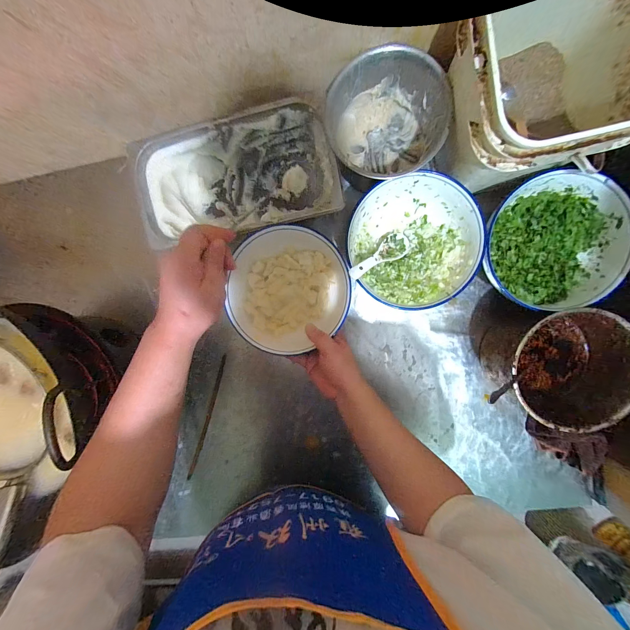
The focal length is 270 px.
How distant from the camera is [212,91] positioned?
0.406 metres

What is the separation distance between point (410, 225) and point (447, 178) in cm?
9.1

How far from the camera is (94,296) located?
0.568 meters

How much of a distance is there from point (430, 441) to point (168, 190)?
25.85 inches

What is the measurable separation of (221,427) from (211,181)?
48.8 centimetres

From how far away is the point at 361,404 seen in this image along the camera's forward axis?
391mm

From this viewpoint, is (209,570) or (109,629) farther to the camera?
(209,570)

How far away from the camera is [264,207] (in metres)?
0.505

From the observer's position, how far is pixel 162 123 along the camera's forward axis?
45.0cm

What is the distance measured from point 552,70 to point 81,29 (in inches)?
24.23

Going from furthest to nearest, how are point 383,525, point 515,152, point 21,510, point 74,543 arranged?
point 21,510 > point 383,525 > point 515,152 > point 74,543

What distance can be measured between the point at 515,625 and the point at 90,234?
2.648 ft

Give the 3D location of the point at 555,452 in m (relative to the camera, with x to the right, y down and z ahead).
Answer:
(0.438, 0.250, 0.491)

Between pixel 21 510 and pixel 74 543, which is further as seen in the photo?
pixel 21 510

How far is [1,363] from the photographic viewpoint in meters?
0.412

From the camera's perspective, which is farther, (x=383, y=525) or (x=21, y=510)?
(x=21, y=510)

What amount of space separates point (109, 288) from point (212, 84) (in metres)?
0.441

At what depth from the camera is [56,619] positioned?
0.633 feet

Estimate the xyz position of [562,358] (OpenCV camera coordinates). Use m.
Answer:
(0.414, 0.073, 0.451)

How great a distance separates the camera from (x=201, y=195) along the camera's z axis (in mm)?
500

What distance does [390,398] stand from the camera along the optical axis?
522mm

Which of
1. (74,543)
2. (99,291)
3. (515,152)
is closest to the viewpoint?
(74,543)

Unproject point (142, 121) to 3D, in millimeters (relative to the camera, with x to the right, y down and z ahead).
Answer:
(-278, -312, 435)
